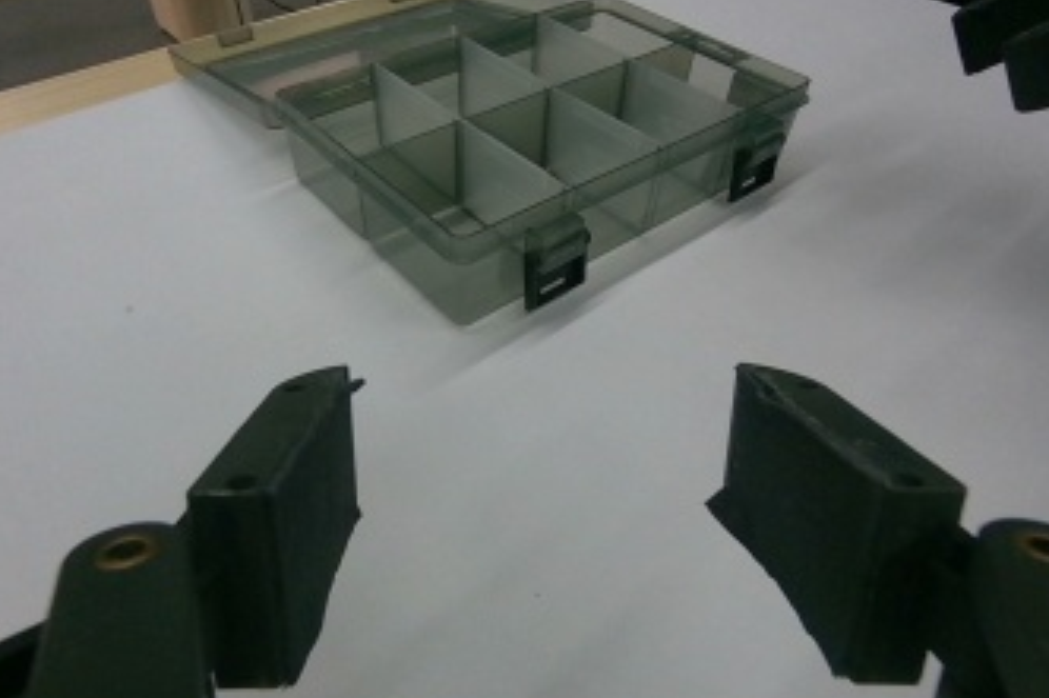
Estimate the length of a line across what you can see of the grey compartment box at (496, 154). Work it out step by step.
Real size ≈ 21.7 cm
Opposite edges: (304, 185), (800, 106)
Apparent size = √((800 − 304)² + (185 − 106)²) = 502 px
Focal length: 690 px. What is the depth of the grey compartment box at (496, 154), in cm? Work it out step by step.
Depth = focal length × real size / apparent size = 690 × 21.7 / 502 = 29.8 cm
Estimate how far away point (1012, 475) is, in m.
0.21
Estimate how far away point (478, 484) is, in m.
0.20
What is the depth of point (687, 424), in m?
0.22
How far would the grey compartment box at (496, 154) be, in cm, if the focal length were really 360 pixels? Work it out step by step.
Depth = focal length × real size / apparent size = 360 × 21.7 / 502 = 15.6 cm
